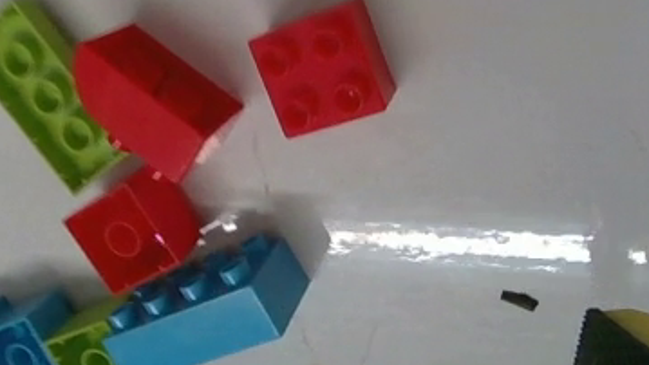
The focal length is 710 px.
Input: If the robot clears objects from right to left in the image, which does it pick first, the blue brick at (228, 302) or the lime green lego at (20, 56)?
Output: the blue brick
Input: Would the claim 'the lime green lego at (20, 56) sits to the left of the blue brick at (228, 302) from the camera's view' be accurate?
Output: yes
